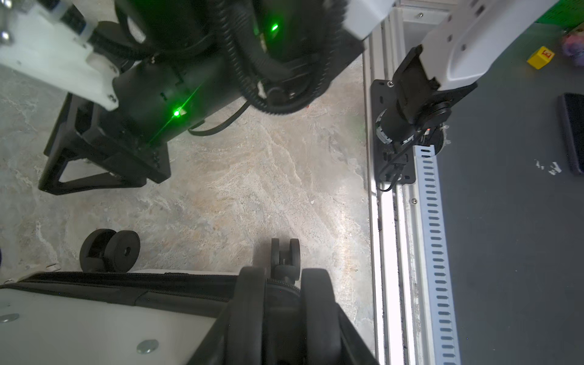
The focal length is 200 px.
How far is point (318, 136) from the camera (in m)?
0.390
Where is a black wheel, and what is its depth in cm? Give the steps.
Location: (122, 248)
Edge pixels: (105, 251), (139, 251)
Span in the image = 139 - 105 = 34 px
Physical span ≈ 4.8 cm
Depth = focal length × physical span / span in the image = 200 × 4.8 / 34 = 28.2 cm
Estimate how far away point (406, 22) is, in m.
0.470
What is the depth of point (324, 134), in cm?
39.1
